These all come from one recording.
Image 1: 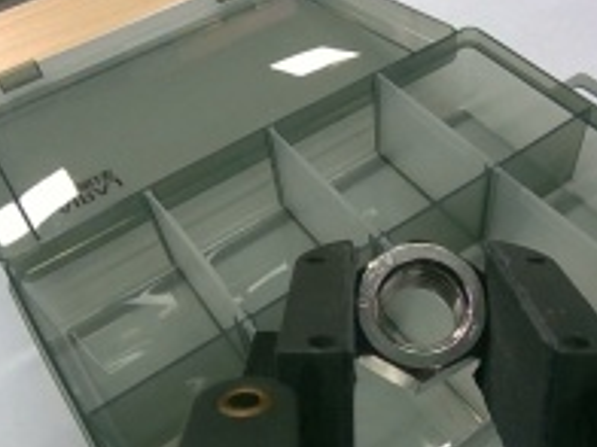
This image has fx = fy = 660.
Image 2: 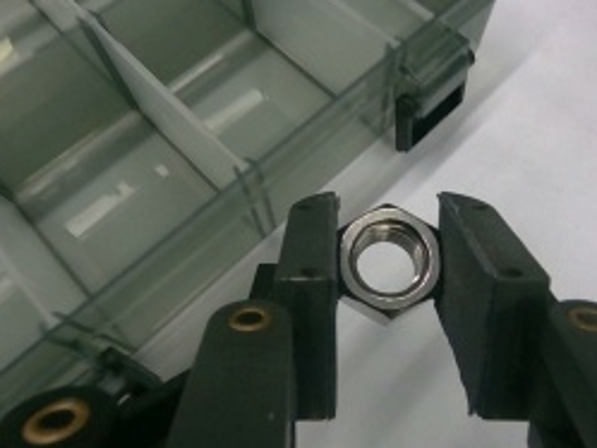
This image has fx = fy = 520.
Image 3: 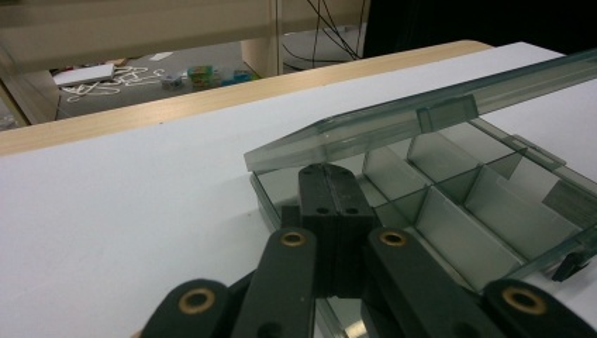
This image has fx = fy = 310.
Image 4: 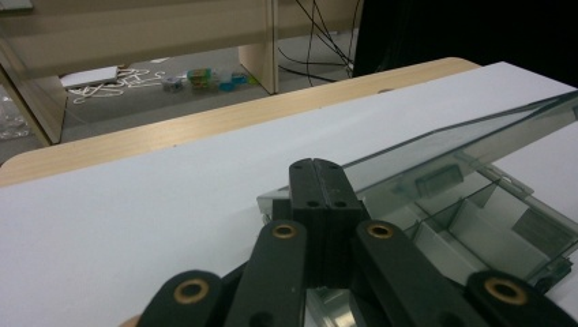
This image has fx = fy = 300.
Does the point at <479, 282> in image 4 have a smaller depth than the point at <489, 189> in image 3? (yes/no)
Yes
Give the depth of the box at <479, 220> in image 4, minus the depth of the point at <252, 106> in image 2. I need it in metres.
0.054 metres
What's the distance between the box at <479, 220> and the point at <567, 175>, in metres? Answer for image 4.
0.181 metres
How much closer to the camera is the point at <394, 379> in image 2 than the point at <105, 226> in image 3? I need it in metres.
0.081 metres
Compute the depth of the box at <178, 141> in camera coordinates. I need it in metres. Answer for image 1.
0.295 metres
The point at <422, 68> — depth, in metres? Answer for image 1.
0.262 metres
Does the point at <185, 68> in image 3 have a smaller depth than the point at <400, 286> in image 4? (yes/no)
No
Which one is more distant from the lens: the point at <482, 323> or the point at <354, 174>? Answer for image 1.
The point at <354, 174>
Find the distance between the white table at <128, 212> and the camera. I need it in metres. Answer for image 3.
0.228 metres
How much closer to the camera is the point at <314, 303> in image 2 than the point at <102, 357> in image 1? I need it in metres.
0.157 metres
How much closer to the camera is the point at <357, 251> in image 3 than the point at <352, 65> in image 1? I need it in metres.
0.242 metres
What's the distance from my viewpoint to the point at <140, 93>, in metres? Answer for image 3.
1.788 metres
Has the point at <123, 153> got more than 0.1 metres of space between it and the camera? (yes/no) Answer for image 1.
Yes
